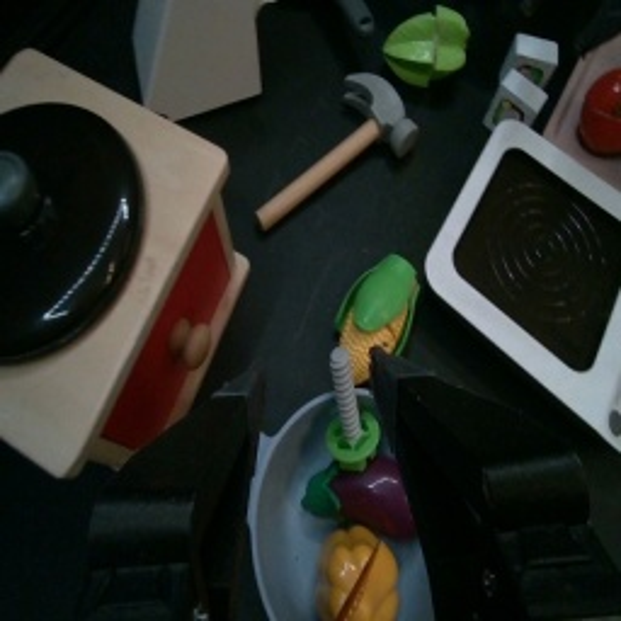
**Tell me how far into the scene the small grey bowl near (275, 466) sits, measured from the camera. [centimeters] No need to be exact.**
It's roughly 24 centimeters from the lens.

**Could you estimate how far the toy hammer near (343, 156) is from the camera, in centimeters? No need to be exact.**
It's roughly 35 centimeters from the lens.

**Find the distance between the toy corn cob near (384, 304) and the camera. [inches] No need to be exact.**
11 inches, roughly.

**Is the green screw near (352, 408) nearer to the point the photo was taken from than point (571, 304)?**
yes

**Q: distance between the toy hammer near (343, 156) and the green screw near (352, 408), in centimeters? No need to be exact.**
roughly 19 centimeters

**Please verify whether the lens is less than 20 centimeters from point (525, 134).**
no

